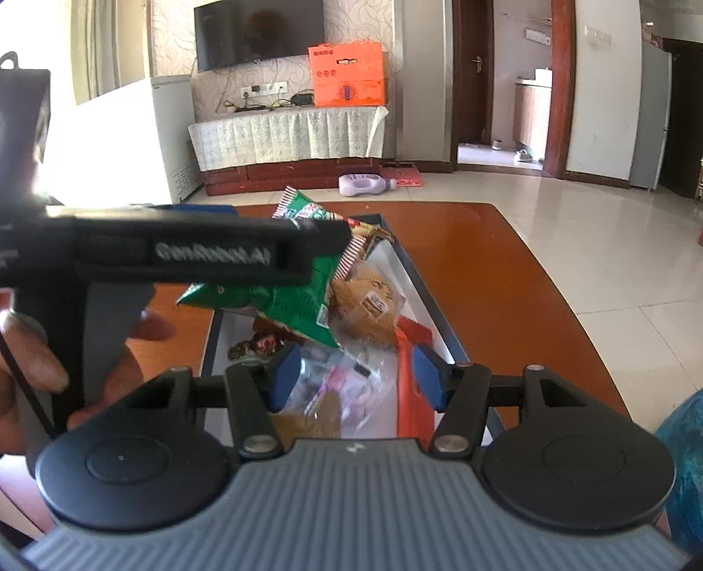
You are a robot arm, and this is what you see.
How far would I have to move to get from the point at 423,168 to the point at 525,174 in a straight line?
(1) 95 cm (2) 63 cm
-> 1
distance from camera to the point at 483,287?
(1) 34 cm (2) 92 cm (3) 150 cm (4) 56 cm
-> 1
From the camera, how far is the point at 536,68?
(1) 291 cm (2) 193 cm (3) 440 cm
-> 1
Measure the straight-line distance from the point at 594,207 to the point at 483,287.
(1) 676 cm (2) 128 cm (3) 388 cm (4) 223 cm
-> 4
From the camera, how far is the point at 552,159?
(1) 482 cm (2) 239 cm (3) 974 cm (4) 118 cm
-> 2
